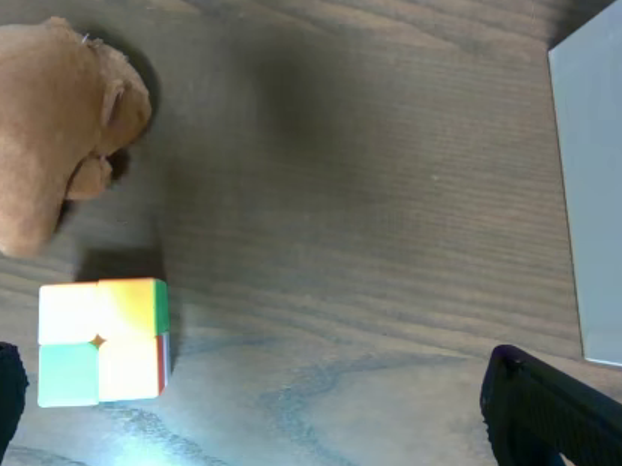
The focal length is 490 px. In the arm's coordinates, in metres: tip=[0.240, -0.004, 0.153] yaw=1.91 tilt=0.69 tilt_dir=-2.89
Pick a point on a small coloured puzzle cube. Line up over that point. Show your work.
Small coloured puzzle cube: pixel (104, 318)
Where the gripper would land: (221, 334)
Error right in the picture ≈ -0.051 m
Error up in the picture ≈ 0.008 m
Picture right, in the arm's axes = (cos(yaw), sin(yaw)) = (cos(1.91), sin(1.91)) = (-0.333, 0.943)
Picture up, in the arm's axes = (-sin(yaw), cos(yaw)) = (-0.943, -0.333)
Move = error right × picture right + error up × picture up = -0.051 × (-0.333, 0.943) + 0.008 × (-0.943, -0.333) = (0.009, -0.051) m
Target = tip + move = (0.240, -0.004) + (0.009, -0.051) = (0.249, -0.055) m
Distance to move = √(0.009² + (-0.051)²) = 0.052 m
Lined up before moving (within 0.02 m)? 0.052 ≥ 0.02, so no
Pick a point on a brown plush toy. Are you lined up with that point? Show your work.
Brown plush toy: pixel (8, 117)
Where the gripper would land: (221, 334)
Error right in the picture ≈ -0.087 m
Error up in the picture ≈ 0.084 m
Picture right, in the arm's axes = (cos(yaw), sin(yaw)) = (cos(1.91), sin(1.91)) = (-0.333, 0.943)
Picture up, in the arm's axes = (-sin(yaw), cos(yaw)) = (-0.943, -0.333)
Move = error right × picture right + error up × picture up = -0.087 × (-0.333, 0.943) + 0.084 × (-0.943, -0.333) = (-0.050, -0.110) m
Target = tip + move = (0.240, -0.004) + (-0.050, -0.110) = (0.190, -0.114) m
Distance to move = √((-0.050)² + (-0.110)²) = 0.121 m
Lined up (within 0.02 m)? 0.121 ≥ 0.02, so no
